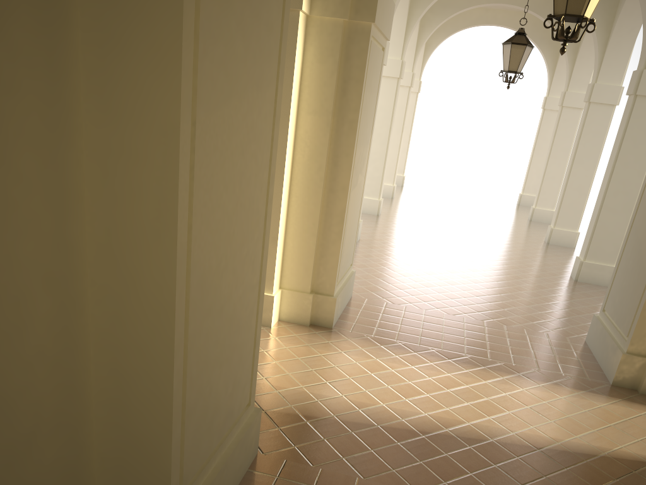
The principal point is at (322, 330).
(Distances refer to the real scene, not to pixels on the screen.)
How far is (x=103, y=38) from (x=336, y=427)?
12.0ft

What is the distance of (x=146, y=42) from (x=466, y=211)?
17.5 metres

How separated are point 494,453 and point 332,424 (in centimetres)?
149

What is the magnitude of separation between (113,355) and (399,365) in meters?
4.22

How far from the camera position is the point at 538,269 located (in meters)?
12.0

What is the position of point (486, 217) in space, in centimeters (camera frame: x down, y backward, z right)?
(-365, -1783, 528)

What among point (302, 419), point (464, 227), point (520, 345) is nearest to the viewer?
point (302, 419)

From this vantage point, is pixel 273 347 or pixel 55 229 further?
pixel 273 347

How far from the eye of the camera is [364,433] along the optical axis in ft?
16.5

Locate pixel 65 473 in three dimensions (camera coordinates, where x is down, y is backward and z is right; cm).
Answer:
(72, -276, -129)

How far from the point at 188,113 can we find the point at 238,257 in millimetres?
1085

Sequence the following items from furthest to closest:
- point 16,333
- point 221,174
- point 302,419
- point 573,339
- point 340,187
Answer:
point 573,339 > point 340,187 > point 302,419 > point 221,174 > point 16,333

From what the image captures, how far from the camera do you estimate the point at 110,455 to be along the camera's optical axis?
2982mm

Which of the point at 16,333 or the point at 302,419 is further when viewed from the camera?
the point at 302,419

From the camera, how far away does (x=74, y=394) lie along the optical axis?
8.87ft

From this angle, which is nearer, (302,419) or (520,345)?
(302,419)

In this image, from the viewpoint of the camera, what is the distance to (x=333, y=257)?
23.0 ft

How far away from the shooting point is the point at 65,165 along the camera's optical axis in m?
2.31

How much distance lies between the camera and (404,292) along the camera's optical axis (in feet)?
30.1

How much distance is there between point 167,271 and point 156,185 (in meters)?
0.38

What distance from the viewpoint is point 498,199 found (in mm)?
22814

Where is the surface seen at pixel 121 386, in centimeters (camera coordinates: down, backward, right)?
(28, -280, -102)

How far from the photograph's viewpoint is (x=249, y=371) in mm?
4009
